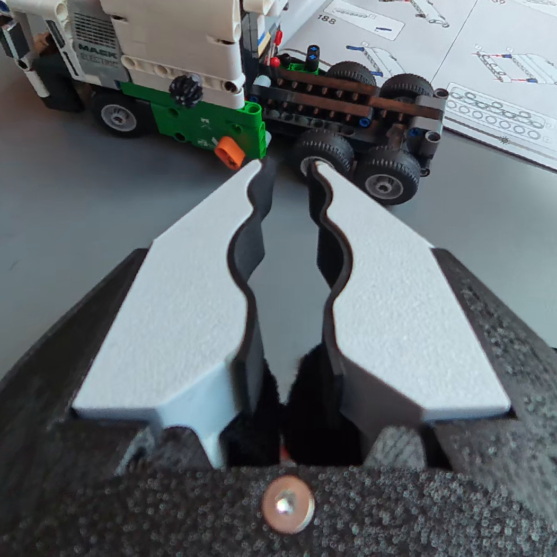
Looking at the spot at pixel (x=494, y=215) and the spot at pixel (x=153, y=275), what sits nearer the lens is the spot at pixel (x=153, y=275).
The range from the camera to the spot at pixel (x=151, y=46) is 164 mm.
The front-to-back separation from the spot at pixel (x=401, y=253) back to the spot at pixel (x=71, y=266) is 103 mm.
